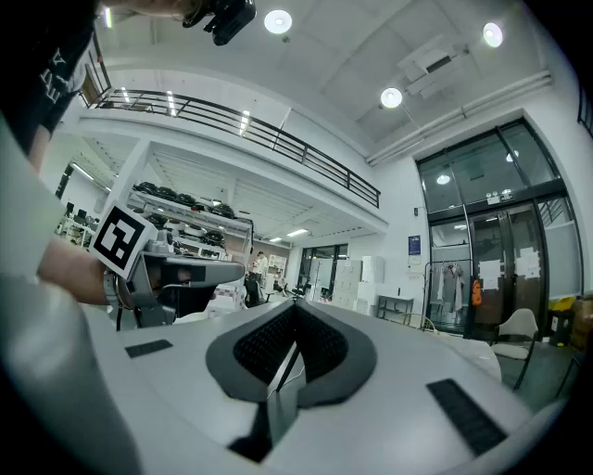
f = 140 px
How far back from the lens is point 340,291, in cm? 381.0cm
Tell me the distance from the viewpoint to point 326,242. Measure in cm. 575.6cm
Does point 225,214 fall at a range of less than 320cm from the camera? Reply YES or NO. YES
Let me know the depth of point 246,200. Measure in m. 3.603m
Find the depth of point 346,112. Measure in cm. 340.8cm
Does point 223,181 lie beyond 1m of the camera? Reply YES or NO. YES
